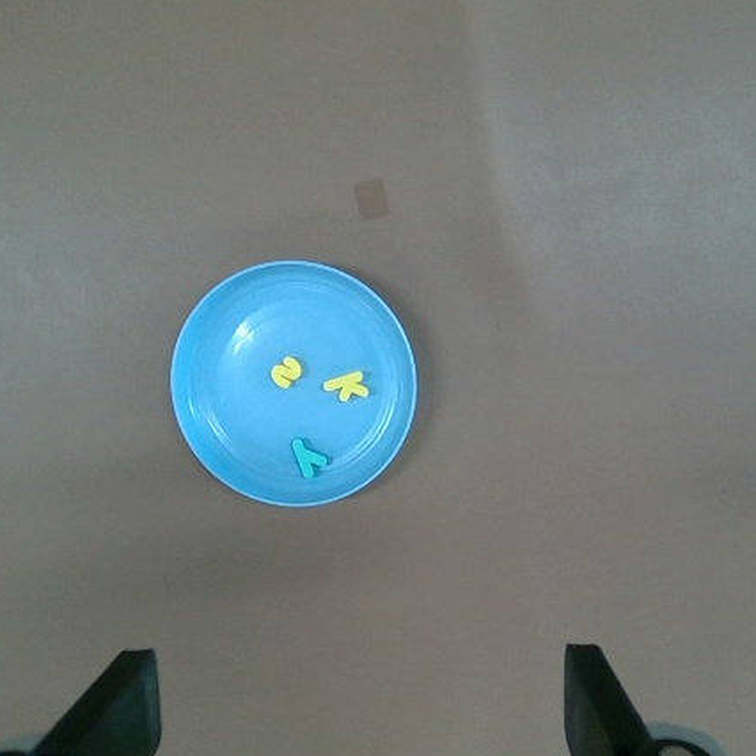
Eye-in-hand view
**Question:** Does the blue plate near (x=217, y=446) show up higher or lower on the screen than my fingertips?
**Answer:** higher

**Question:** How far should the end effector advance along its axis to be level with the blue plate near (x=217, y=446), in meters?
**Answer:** 0.406

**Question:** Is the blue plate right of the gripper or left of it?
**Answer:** left

